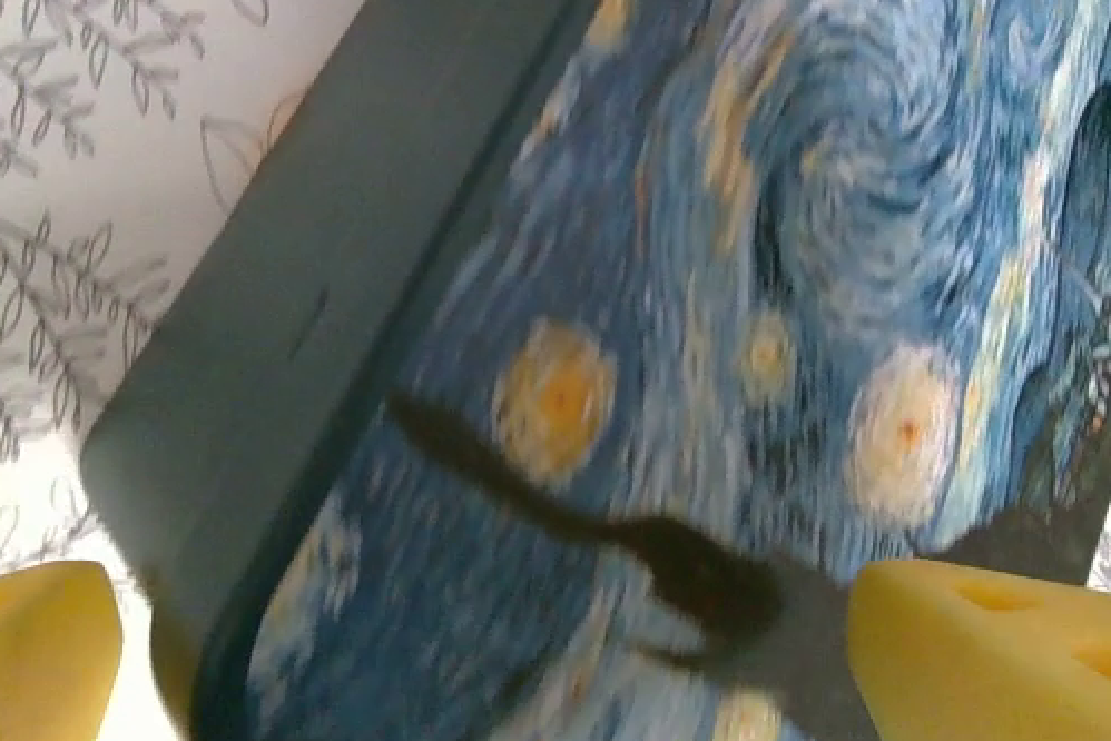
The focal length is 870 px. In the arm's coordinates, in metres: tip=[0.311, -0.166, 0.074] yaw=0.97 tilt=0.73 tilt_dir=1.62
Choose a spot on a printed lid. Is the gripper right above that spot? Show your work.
Printed lid: at (782, 188)
Going straight down, the gripper lands at: (516, 594)
Offset right in the picture ≈ 0.023 m
Offset up in the picture ≈ 0.042 m
Picture right, in the arm's axes = (cos(yaw), sin(yaw)) = (cos(0.97), sin(0.97)) = (0.565, 0.825)
Picture up, in the arm's axes = (-sin(yaw), cos(yaw)) = (-0.825, 0.565)
Move = offset right · picture right + offset up · picture up = 0.023 · (0.565, 0.825) + 0.042 · (-0.825, 0.565) = (-0.022, 0.043) m
Target = tip + move = (0.311, -0.166) + (-0.022, 0.043) = (0.289, -0.123) m
Length of the move = √((-0.022)² + 0.043²) = 0.048 m
Lined up (within 0.02 m)? 0.048 ≥ 0.02, so no
